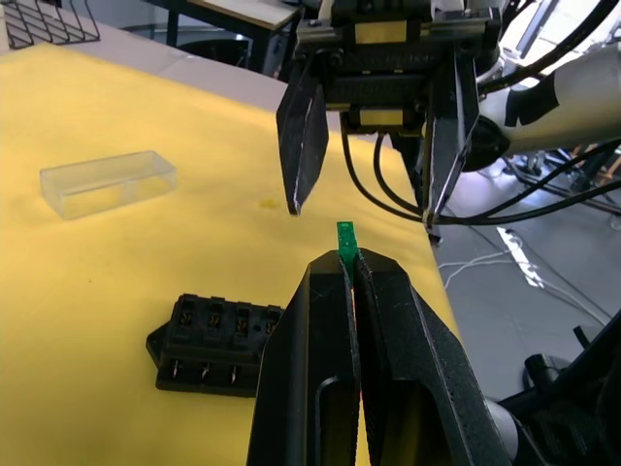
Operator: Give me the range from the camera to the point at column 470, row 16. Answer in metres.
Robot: 0.139
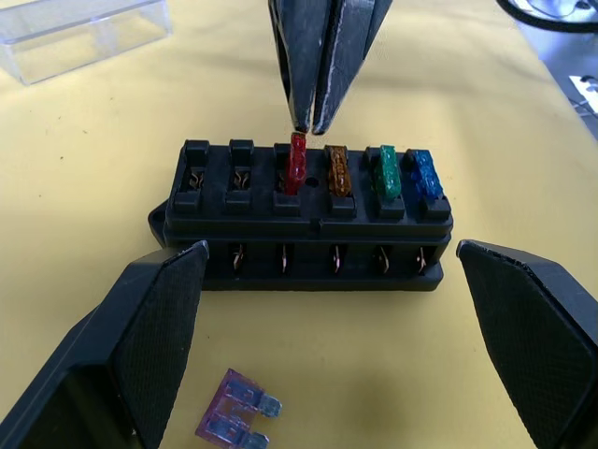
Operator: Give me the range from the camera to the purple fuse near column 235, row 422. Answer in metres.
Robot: 0.098
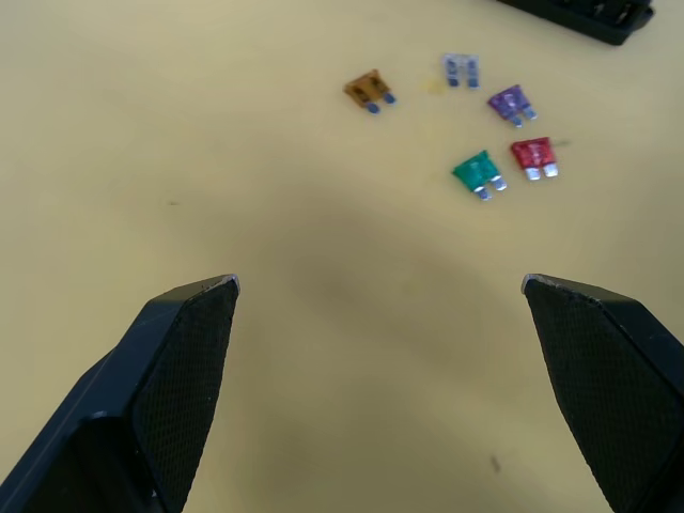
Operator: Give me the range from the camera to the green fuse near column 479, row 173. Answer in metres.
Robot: 0.181
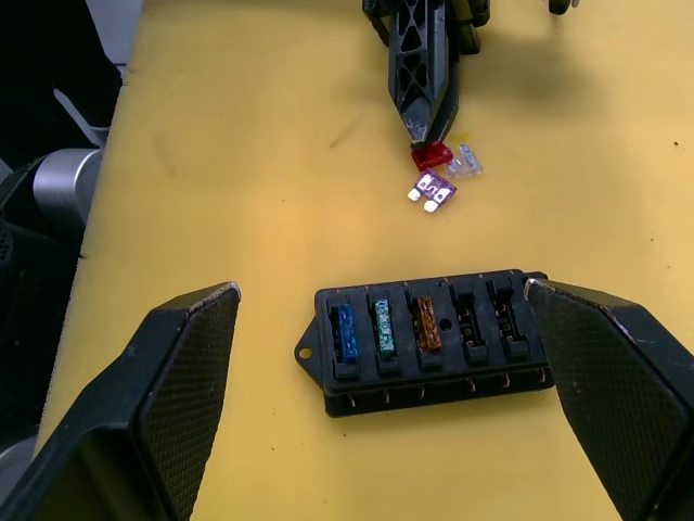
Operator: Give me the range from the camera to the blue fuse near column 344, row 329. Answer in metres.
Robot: 0.154
